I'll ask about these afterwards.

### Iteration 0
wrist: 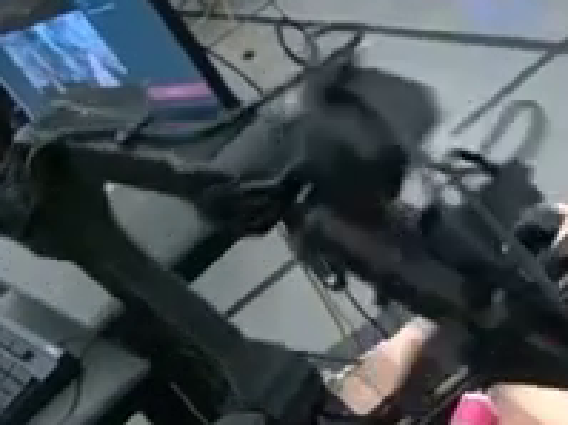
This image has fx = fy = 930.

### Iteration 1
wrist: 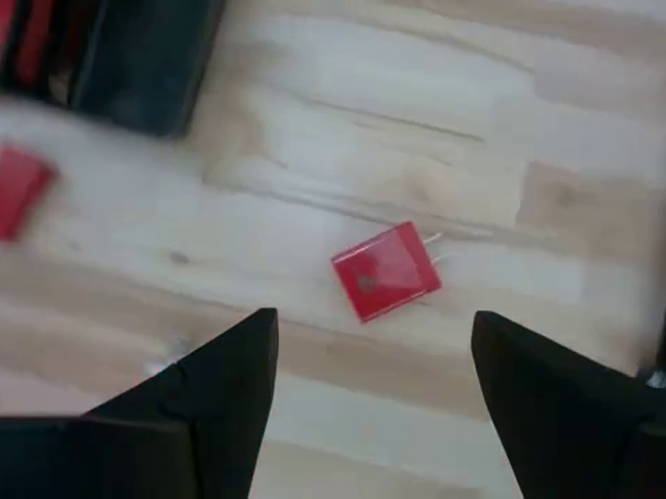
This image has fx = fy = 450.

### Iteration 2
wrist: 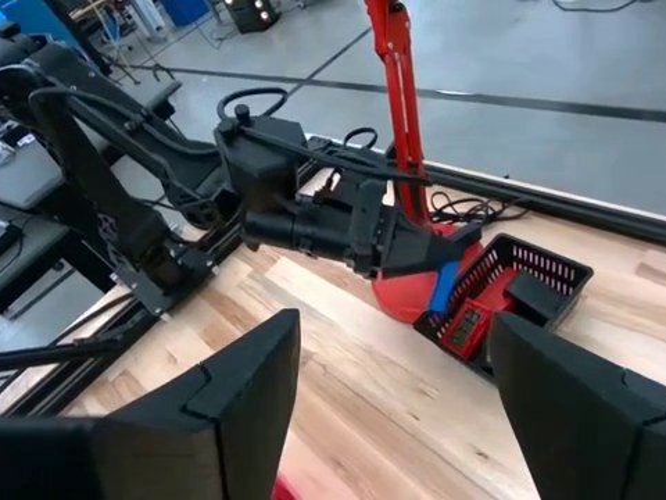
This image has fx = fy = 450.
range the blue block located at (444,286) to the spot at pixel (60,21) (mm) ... 842
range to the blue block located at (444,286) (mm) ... 432
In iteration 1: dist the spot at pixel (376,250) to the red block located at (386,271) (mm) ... 14
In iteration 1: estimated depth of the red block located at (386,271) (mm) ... 275
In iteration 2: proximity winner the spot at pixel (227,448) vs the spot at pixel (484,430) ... spot at pixel (227,448)
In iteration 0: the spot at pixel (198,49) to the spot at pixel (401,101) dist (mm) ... 553
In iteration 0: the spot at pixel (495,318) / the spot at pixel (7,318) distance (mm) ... 1123
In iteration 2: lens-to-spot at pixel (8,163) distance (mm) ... 1183
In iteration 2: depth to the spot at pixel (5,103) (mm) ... 472
